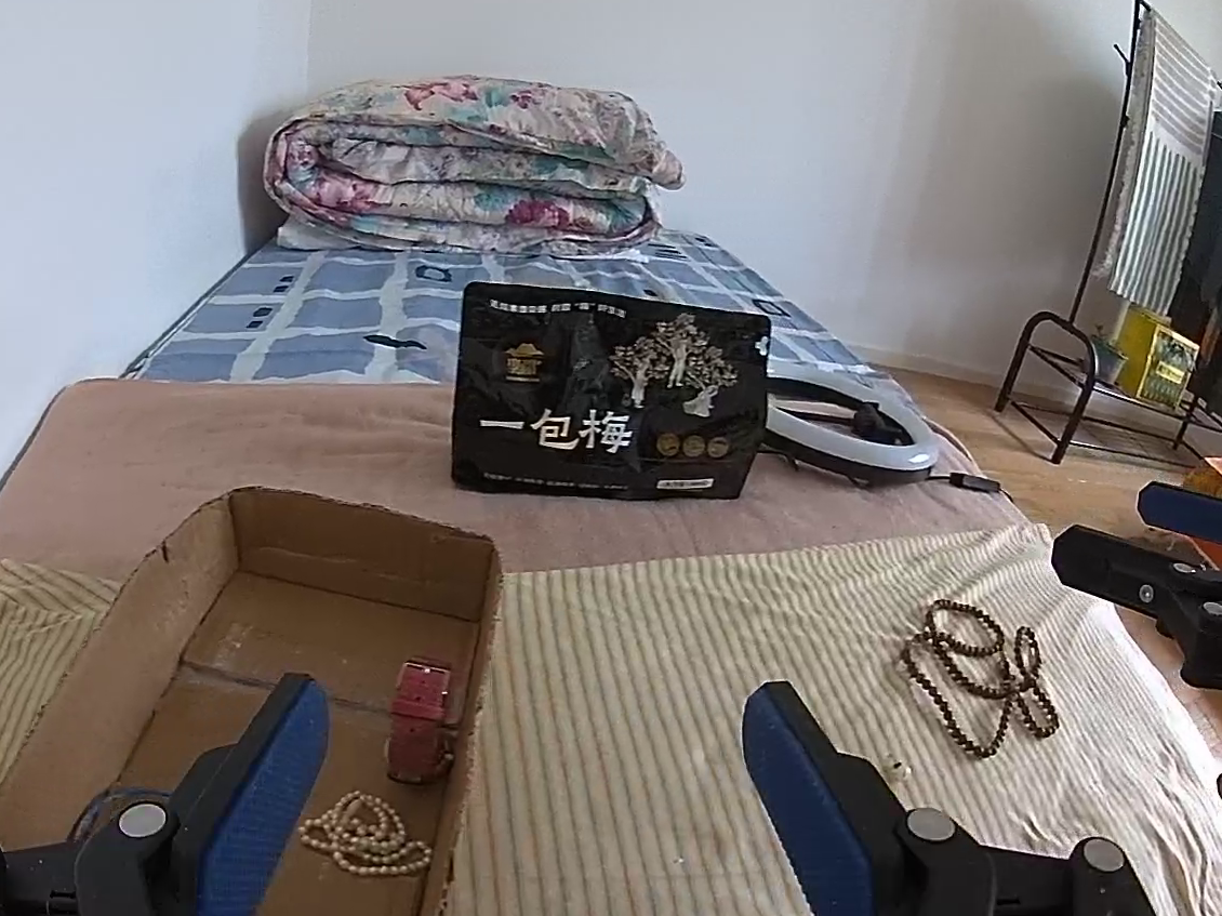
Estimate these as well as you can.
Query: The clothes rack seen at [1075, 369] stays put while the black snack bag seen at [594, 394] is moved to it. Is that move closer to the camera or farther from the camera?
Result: farther
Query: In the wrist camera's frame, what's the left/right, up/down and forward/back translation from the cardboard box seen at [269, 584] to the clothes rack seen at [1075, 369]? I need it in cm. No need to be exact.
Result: 181 centimeters to the right, 48 centimeters up, 112 centimeters forward
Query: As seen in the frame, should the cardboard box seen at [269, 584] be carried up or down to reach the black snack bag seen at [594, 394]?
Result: up
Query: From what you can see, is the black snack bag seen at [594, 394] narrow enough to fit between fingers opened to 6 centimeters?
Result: no
